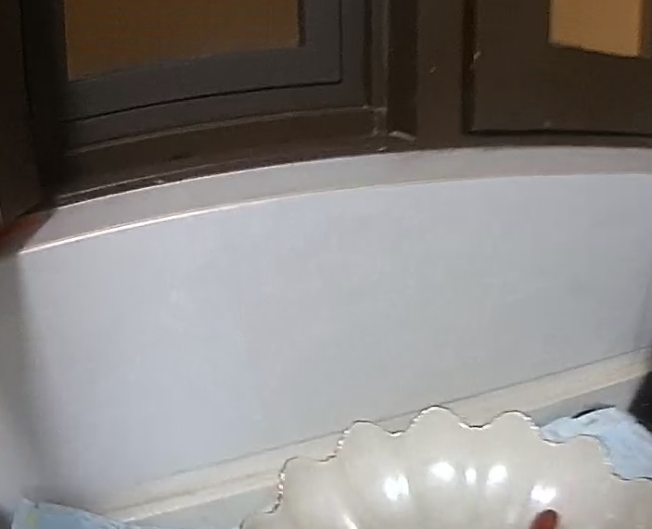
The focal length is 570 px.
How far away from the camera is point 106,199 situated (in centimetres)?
35.6

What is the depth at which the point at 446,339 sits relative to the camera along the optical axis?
419 millimetres

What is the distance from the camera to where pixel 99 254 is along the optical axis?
31.8 cm

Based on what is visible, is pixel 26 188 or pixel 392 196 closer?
pixel 26 188

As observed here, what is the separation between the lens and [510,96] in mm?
435

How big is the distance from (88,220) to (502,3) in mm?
335

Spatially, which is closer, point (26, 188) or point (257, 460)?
point (26, 188)

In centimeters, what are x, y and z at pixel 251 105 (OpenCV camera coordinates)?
(-6.3, -13.3, 45.8)

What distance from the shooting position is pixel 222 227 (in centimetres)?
33.8

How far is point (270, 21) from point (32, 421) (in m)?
0.351

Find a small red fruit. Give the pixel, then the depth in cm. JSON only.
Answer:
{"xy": [545, 525], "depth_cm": 35.3}

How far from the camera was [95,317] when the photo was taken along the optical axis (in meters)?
0.329

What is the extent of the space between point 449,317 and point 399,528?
160 mm

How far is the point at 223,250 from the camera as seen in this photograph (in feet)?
1.123

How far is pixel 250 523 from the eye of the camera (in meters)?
0.317

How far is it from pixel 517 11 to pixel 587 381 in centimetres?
33.4

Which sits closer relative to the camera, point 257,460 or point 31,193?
point 31,193

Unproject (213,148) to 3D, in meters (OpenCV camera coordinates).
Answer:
(-0.088, -0.091, 0.432)
